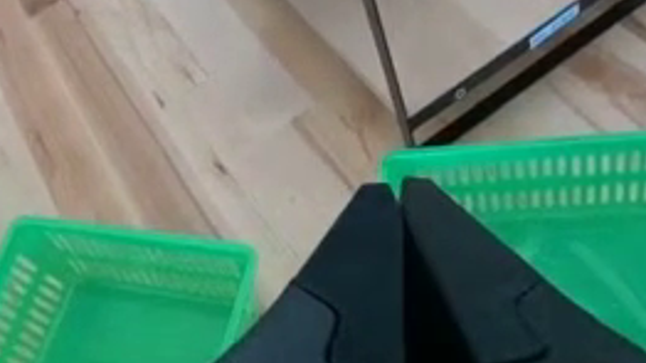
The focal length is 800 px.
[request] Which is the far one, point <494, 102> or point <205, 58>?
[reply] point <205, 58>
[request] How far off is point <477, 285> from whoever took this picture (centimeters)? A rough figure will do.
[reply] 8
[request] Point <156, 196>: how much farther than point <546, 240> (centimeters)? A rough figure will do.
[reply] 8
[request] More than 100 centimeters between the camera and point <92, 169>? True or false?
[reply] False.
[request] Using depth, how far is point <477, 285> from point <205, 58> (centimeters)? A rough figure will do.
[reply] 50
